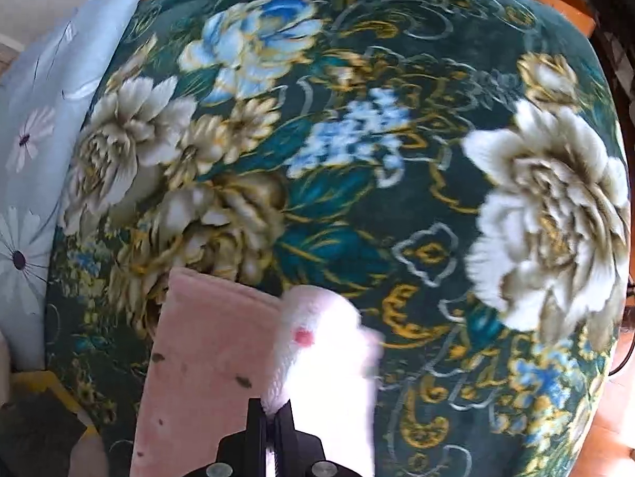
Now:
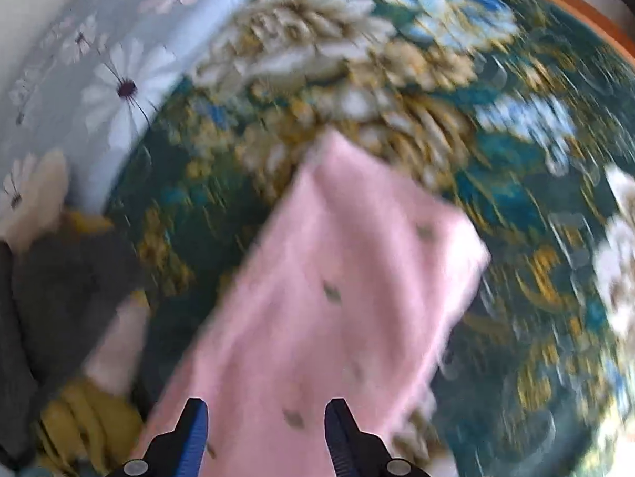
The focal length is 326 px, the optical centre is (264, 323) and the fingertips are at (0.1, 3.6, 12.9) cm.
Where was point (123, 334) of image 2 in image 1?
[87, 463]
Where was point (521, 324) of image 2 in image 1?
[387, 381]
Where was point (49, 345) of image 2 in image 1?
out of view
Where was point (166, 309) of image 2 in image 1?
[111, 435]
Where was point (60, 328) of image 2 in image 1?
out of view
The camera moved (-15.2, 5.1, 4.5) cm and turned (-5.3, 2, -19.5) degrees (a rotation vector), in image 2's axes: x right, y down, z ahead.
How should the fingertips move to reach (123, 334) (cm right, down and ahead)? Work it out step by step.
Same point in image 1: (87, 463)
Lens distortion: too large to triangulate
Estimated depth ≈ 33.0 cm
Right of the camera ≈ -15.4 cm
Down from the camera ≈ 1.2 cm
Offset = (right, down, depth) − fingertips = (-15.4, 1.2, 33.0) − (0.1, 3.6, 12.9) = (-15.5, -2.4, 20.1) cm
Is that point where the fingertips would close? no
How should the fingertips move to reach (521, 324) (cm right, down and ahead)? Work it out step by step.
Same point in image 1: (387, 381)
Lens distortion: too large to triangulate
Estimated depth ≈ 22.3 cm
Right of the camera ≈ 22.9 cm
Down from the camera ≈ 0.1 cm
Offset = (right, down, depth) − fingertips = (22.9, 0.1, 22.3) − (0.1, 3.6, 12.9) = (22.8, -3.5, 9.4) cm
Is that point where the fingertips would close? no
